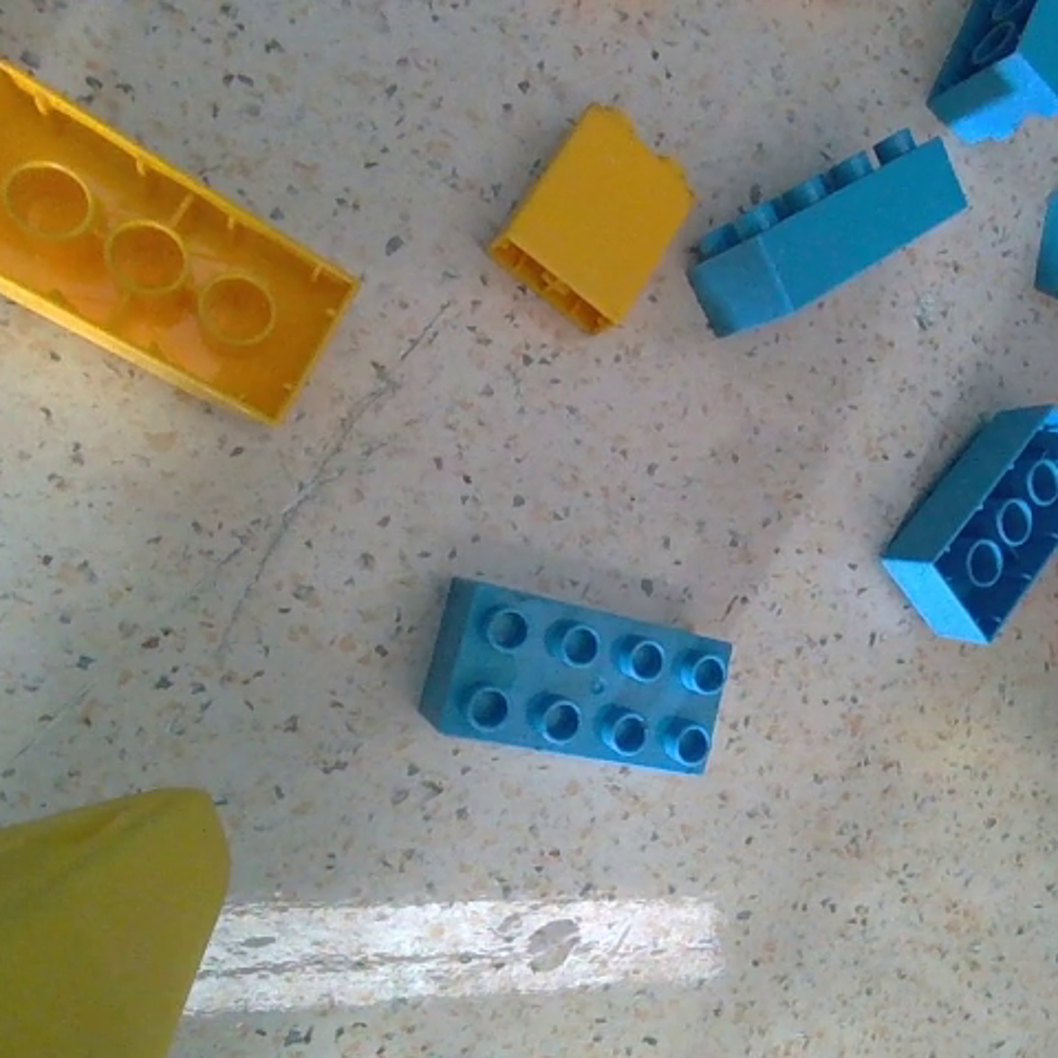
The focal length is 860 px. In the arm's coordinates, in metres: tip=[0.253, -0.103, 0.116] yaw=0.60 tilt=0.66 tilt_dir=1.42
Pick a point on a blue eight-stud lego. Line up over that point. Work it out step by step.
Blue eight-stud lego: pixel (576, 673)
Where the gripper would land: (444, 699)
Offset right in the image ≈ 0.029 m
Offset up in the image ≈ 0.003 m
Image right, in the arm's axes = (cos(yaw), sin(yaw)) = (cos(0.60), sin(0.60)) = (0.825, 0.565)
Image up, in the arm's axes = (-sin(yaw), cos(yaw)) = (-0.565, 0.825)
Move = offset right * image right + offset up * image up = 0.029 * (0.825, 0.565) + 0.003 * (-0.565, 0.825) = (0.022, 0.019) m
New position = tip + move = (0.253, -0.103) + (0.022, 0.019) = (0.275, -0.084) m
Distance to move = sqrt(0.022^2 + 0.019^2) = 0.029 m
Lined up before moving (within 0.02 m)? 0.029 >= 0.02, so no
